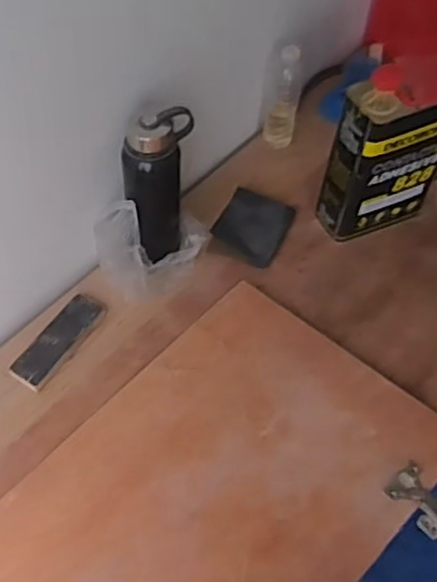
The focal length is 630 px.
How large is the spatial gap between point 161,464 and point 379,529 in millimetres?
296

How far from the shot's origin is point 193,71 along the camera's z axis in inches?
39.48

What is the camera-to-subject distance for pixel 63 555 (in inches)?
30.12

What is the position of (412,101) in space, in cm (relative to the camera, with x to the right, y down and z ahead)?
(26.0, -25.3, 94.8)

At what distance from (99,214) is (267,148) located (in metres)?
0.42

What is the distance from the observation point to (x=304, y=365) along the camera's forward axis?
93.5 centimetres

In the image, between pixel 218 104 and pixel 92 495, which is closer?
pixel 92 495

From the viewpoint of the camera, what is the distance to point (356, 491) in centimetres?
84.7

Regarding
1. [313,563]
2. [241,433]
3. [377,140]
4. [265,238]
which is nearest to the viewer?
[313,563]

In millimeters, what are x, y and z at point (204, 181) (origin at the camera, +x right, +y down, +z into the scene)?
(-31, -200, 1216)

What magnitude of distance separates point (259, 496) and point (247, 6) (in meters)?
0.73

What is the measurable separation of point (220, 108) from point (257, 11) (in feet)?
0.49

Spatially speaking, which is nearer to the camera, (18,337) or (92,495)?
(92,495)

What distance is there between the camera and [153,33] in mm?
891

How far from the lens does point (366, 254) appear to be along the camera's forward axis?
109.8cm

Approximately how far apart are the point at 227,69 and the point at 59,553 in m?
0.79

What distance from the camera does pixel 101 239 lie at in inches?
38.77

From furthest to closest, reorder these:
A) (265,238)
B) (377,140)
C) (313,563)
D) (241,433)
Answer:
(265,238), (377,140), (241,433), (313,563)

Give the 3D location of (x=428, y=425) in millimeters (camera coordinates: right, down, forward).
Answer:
(281, 185, 872)

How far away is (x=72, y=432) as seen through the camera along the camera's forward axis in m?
0.88

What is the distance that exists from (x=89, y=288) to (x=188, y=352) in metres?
0.21

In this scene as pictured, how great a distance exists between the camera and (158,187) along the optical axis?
96.3 centimetres

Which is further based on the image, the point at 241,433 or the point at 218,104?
the point at 218,104
